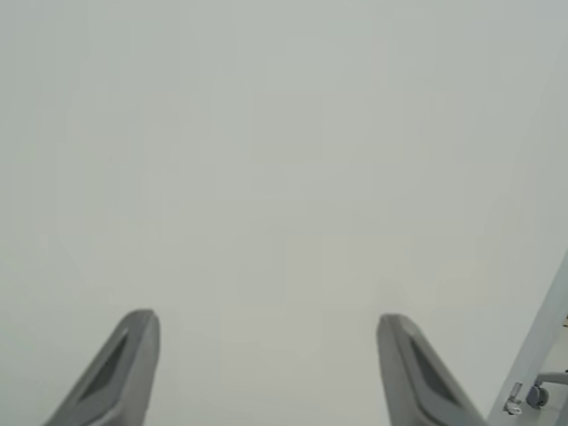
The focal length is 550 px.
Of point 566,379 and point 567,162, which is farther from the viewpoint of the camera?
point 566,379

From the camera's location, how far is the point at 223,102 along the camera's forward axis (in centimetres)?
49.1

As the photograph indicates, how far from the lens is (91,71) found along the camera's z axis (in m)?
0.481

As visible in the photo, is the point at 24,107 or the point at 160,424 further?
the point at 160,424

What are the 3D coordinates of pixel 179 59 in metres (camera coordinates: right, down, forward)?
(-0.091, -0.130, 0.482)

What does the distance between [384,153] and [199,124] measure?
0.546ft

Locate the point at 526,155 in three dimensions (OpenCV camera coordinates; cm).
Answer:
(21.4, -4.9, 51.1)

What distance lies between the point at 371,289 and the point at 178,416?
245 millimetres

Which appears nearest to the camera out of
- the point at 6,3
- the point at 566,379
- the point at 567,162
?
the point at 6,3

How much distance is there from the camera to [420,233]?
52.4cm

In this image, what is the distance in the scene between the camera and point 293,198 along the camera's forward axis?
0.512 metres

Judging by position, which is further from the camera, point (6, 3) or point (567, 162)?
point (567, 162)

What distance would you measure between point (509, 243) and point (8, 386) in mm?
527

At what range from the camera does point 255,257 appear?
52.4 cm

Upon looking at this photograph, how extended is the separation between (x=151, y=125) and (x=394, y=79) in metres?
0.215

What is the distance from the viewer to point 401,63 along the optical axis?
1.606 feet

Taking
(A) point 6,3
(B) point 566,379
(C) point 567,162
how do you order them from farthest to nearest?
(B) point 566,379, (C) point 567,162, (A) point 6,3

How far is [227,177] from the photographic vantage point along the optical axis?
50.6 centimetres

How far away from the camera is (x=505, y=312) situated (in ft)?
1.792

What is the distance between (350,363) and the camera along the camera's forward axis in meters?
0.554

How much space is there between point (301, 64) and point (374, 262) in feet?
0.631

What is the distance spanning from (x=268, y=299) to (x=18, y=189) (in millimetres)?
258

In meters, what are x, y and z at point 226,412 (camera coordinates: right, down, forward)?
(-0.062, 0.211, 0.561)
